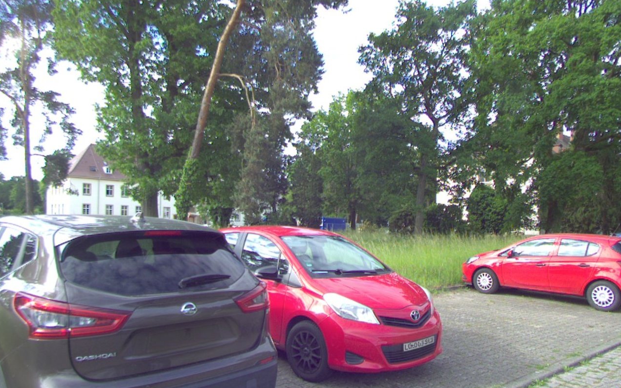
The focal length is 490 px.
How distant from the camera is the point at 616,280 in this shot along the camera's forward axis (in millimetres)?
9639

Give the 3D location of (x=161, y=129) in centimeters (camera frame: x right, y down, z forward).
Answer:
(-914, -382, 2989)

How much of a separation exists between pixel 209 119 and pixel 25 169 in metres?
19.7

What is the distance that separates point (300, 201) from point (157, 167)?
28481 mm

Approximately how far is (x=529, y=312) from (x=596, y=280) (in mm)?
2067

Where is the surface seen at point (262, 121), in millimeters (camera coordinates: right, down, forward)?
(-2539, -3693, 26009)

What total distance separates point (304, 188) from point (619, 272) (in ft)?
161

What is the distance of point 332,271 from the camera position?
5.29 meters

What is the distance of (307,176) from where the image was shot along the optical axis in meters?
58.4

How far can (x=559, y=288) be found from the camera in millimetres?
10365

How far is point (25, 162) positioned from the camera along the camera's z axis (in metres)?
39.2

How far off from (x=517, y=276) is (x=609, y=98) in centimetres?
2854

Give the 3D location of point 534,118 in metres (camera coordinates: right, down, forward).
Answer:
(17.38, -5.58, 38.41)

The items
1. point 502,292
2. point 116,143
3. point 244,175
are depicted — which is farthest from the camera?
point 116,143

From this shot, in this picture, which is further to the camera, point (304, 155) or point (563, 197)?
point (304, 155)

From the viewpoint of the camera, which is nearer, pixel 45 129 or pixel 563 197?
pixel 563 197

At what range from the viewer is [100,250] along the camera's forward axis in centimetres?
313

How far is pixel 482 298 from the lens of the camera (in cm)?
1038

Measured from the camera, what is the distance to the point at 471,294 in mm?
11018

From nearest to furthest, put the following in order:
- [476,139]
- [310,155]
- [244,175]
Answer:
1. [244,175]
2. [476,139]
3. [310,155]

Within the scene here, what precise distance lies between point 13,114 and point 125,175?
18780 millimetres

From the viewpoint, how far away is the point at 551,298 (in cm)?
1070
